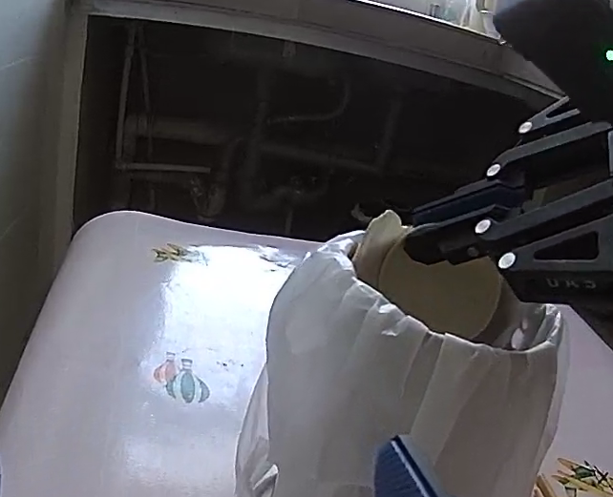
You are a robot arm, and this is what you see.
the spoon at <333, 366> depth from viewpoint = no spoon in this image
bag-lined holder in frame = YES
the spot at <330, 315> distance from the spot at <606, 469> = 0.345 meters
